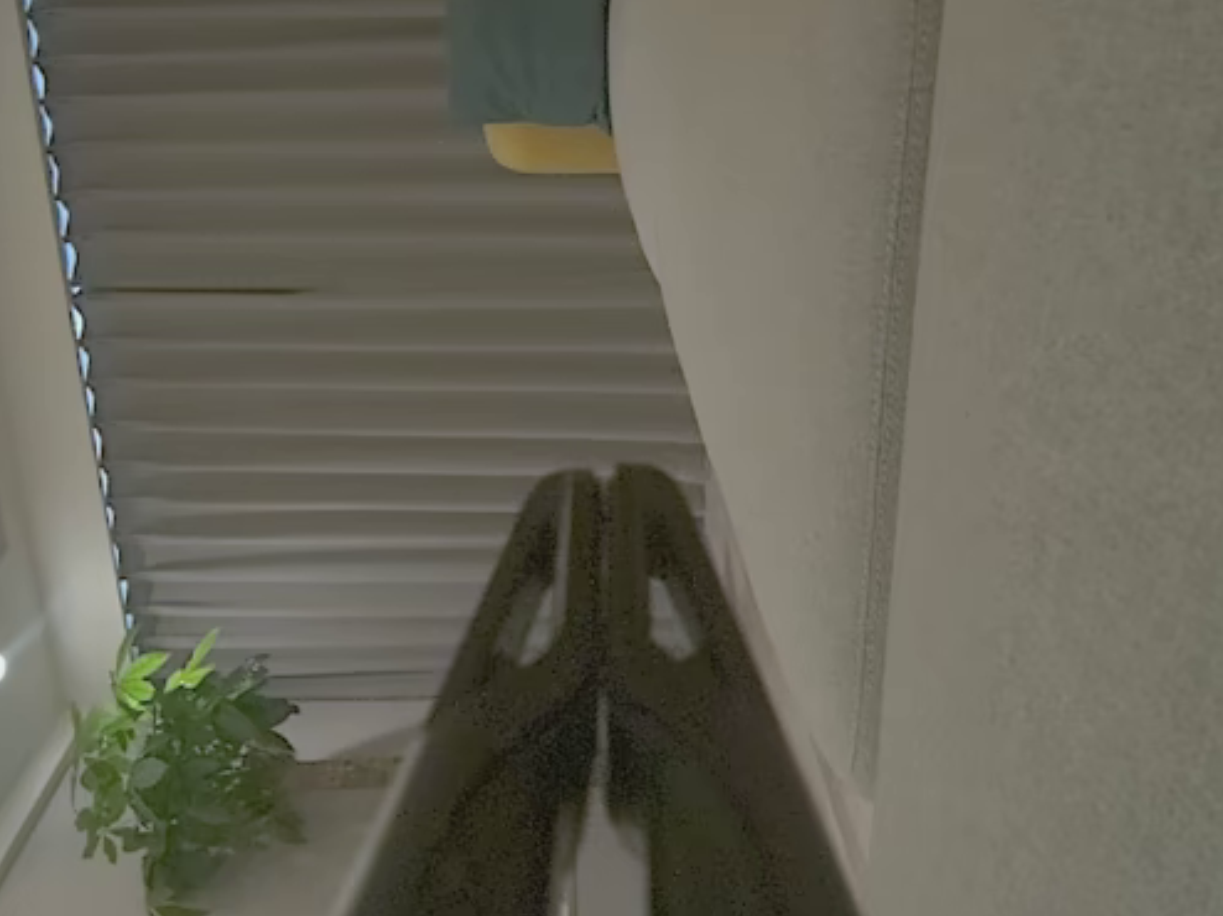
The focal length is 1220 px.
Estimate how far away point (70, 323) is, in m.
3.872
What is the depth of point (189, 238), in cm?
384.5
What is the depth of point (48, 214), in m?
3.740
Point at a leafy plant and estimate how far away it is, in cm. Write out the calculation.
Position in the image: (181, 771)
Edge pixels: (77, 791), (285, 778)
Apparent size = √((285 - 77)² + (791 - 778)²) = 208 px
Actual size ≈ 59.8 cm
Depth = focal length × actual size / apparent size = 1220 × 59.8 / 208 = 350.8 cm
